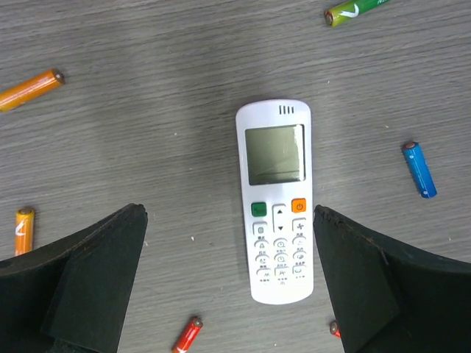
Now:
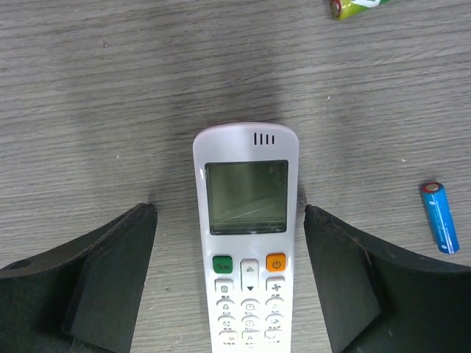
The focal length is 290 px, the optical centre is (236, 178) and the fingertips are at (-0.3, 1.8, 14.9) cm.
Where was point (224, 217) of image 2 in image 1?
[259, 170]
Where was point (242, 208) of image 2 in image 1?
[272, 163]
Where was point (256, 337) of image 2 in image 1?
[286, 273]
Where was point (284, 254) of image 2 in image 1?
[305, 199]
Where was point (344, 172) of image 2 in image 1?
[344, 138]
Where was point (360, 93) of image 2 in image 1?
[351, 77]
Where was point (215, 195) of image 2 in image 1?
[252, 154]
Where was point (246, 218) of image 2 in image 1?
[275, 171]
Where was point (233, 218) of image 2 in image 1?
[266, 171]
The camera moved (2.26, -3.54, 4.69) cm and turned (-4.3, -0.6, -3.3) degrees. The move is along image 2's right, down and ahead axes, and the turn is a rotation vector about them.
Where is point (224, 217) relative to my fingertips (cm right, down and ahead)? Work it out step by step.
Match in image 1: (259, 170)
Lens distortion: small
With the camera's turn undone = (259, 170) rotated by (4.3, 0.6, 3.3) degrees = (263, 150)
Disparity in y = 150 − 217 = -67 px
Pixels from centre = 150 − 178 = -28 px
Depth = (focal length × move down − pixels from centre × move ahead) ÷ disparity = (290 × (-3.54) − (-28) × 4.69) ÷ (-67) = (-1026.6 − (-131.32)) ÷ (-67) = -895.28 ÷ (-67) = 13.4 cm
Right of the camera = (x − centre x) × depth ÷ focal length = (224 − 236) × 13.4 ÷ 290 = -0.6 cm
Down from the camera = (y − centre y) × depth ÷ focal length = (217 − 178) × 13.4 ÷ 290 = 1.8 cm
From the fingertips = (right, down, depth) − fingertips = (-0.6, 1.8, 13.4) − (-0.3, 1.8, 14.9) = (-0.3, 0.0, -1.5) cm
Would closing now pinch that exact spot? maybe
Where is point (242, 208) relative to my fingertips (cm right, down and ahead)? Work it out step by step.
Match in image 1: (272, 163)
Lens distortion: small
With the camera's turn undone = (272, 163) rotated by (4.3, 0.6, 3.3) degrees = (277, 143)
Disparity in y = 143 − 208 = -65 px
Pixels from centre = 143 − 178 = -35 px
Depth = (focal length × move down − pixels from centre × move ahead) ÷ disparity = (290 × (-3.54) − (-35) × 4.69) ÷ (-65) = (-1026.6 − (-164.15)) ÷ (-65) = -862.45 ÷ (-65) = 13.3 cm
Right of the camera = (x − centre x) × depth ÷ focal length = (242 − 236) × 13.3 ÷ 290 = 0.3 cm
Down from the camera = (y − centre y) × depth ÷ focal length = (208 − 178) × 13.3 ÷ 290 = 1.4 cm
From the fingertips = (right, down, depth) − fingertips = (0.3, 1.4, 13.3) − (-0.3, 1.8, 14.9) = (0.6, -0.4, -1.6) cm
Would closing now pinch that exact spot? maybe
